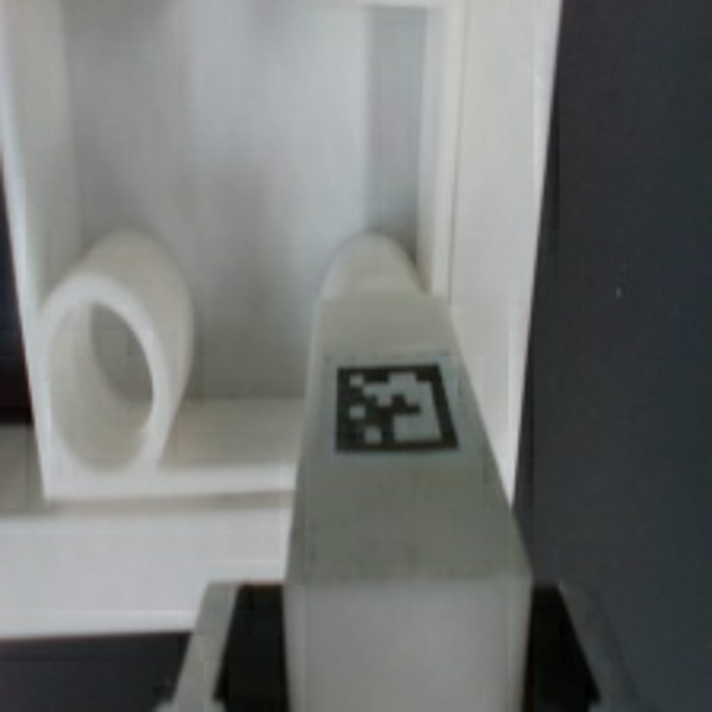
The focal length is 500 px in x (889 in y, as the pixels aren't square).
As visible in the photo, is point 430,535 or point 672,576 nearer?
point 430,535

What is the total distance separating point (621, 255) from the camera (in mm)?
160

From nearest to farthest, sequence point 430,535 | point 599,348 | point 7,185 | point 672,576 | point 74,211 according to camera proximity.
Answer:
1. point 430,535
2. point 7,185
3. point 74,211
4. point 599,348
5. point 672,576

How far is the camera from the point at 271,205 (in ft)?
0.489

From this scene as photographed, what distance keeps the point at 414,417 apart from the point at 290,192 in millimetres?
80

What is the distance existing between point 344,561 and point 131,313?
0.086m

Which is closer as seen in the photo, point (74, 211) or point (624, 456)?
point (74, 211)

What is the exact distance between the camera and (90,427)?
0.140 meters

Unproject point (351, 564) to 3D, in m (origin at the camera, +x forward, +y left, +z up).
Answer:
(0.065, 0.001, -0.015)

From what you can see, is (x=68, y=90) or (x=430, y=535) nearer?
(x=430, y=535)

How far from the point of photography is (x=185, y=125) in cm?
14.3

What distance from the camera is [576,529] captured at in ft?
0.592

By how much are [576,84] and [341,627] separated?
12.5 cm

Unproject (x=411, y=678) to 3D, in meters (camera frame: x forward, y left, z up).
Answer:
(0.066, -0.007, -0.024)

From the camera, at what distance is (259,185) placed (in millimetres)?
148

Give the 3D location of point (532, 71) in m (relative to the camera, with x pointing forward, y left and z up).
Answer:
(0.118, -0.040, 0.037)

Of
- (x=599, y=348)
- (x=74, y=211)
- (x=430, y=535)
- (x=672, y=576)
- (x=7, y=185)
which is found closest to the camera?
(x=430, y=535)

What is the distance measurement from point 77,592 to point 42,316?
0.043 m

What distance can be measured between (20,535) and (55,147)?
5.8 cm

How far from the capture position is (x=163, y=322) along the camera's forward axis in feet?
0.444

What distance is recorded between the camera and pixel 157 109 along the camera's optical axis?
0.464 ft

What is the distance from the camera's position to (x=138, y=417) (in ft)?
0.488

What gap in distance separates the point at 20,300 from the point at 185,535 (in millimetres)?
52
